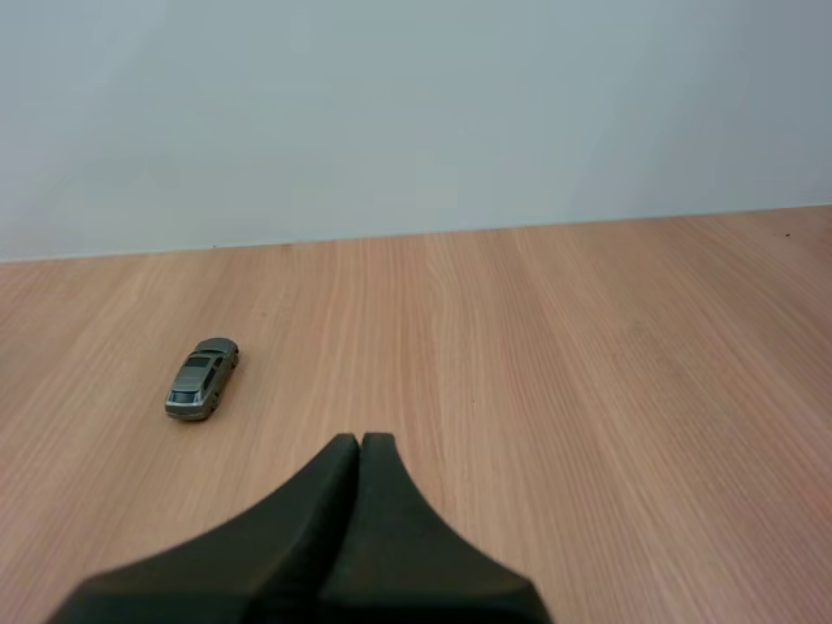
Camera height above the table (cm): 22
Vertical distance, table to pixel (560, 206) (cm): 2
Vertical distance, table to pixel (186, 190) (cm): 6
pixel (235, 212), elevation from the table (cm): 3
